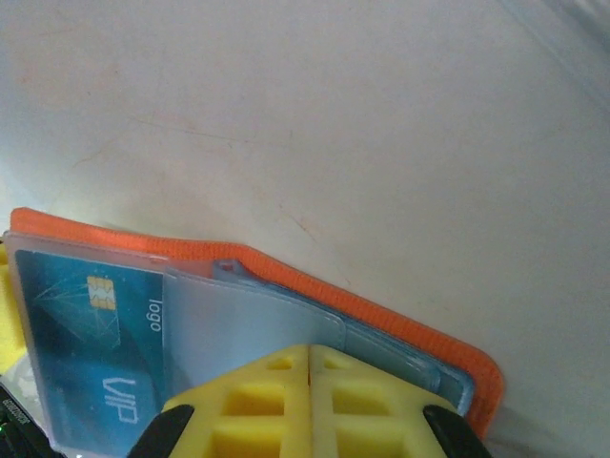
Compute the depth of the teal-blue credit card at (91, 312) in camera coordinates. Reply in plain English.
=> Relative to the camera, the teal-blue credit card sits at a depth of 117 millimetres.
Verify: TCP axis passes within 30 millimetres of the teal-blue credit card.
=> no
